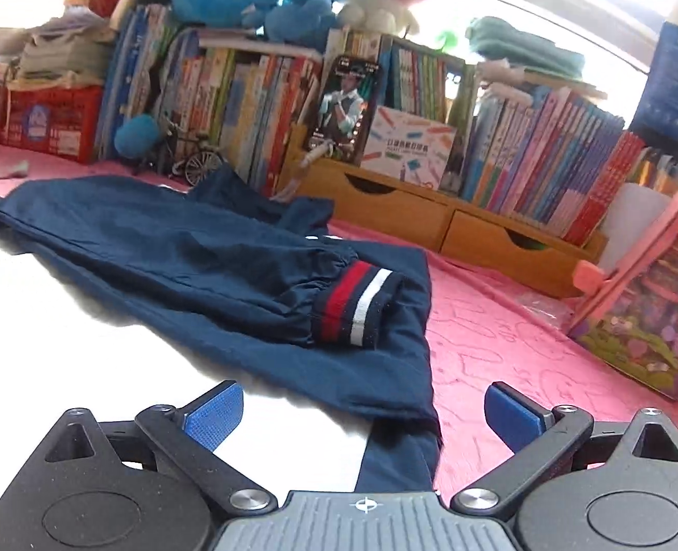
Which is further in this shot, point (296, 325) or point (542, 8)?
point (542, 8)

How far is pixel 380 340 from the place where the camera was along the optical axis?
268 mm

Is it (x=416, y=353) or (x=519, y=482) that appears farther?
(x=416, y=353)

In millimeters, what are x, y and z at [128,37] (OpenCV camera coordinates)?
(-360, -402, 496)

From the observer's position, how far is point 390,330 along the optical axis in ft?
0.89

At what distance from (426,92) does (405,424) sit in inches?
19.91

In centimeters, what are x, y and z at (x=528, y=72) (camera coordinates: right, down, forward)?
(27.8, -31.0, 48.1)

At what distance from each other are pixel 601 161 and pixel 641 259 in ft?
0.75

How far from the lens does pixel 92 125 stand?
0.55 metres

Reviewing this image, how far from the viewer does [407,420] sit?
0.20 metres

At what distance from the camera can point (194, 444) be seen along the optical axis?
6.8cm

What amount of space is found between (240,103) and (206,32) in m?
0.14

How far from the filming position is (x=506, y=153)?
0.50 m

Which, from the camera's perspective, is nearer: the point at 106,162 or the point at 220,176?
the point at 220,176

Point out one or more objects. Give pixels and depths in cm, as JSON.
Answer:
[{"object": "bookshelf", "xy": [264, 92], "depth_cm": 55.0}]

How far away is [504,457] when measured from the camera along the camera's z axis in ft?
0.70

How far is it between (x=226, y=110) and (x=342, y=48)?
209mm

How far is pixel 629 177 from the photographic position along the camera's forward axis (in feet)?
1.53
